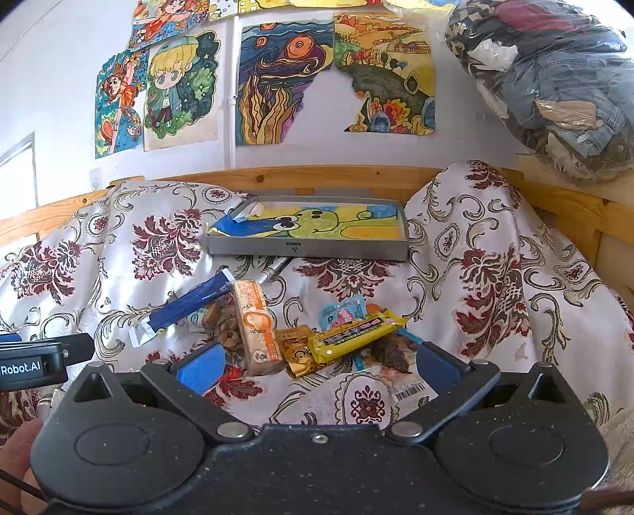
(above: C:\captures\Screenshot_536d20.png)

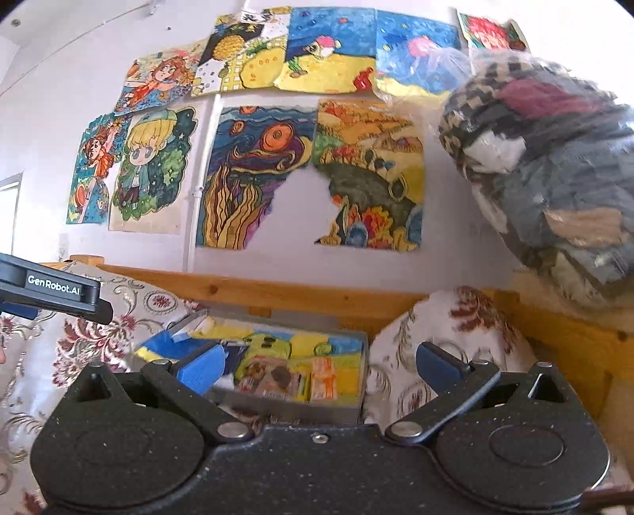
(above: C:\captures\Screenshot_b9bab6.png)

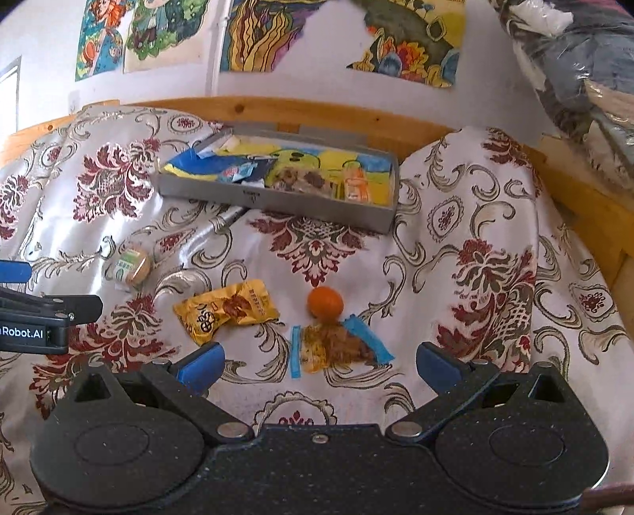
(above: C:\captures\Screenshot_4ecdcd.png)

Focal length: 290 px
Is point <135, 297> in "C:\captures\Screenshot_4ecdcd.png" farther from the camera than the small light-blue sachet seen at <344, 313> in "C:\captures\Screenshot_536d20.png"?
No.
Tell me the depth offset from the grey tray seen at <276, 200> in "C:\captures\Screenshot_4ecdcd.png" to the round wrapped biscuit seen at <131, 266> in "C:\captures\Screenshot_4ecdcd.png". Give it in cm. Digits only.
-7.9
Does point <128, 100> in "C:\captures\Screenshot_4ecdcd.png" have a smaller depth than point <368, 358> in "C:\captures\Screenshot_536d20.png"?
No.
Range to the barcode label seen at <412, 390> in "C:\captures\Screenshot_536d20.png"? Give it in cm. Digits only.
25.3
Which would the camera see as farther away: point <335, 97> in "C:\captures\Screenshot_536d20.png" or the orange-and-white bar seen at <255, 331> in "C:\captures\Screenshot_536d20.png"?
point <335, 97> in "C:\captures\Screenshot_536d20.png"
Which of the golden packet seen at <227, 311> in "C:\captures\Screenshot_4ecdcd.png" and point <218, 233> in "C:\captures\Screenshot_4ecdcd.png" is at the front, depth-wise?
golden packet seen at <227, 311> in "C:\captures\Screenshot_4ecdcd.png"
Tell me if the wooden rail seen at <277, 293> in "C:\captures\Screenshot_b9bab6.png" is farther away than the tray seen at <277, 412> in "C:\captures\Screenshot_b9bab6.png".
Yes.
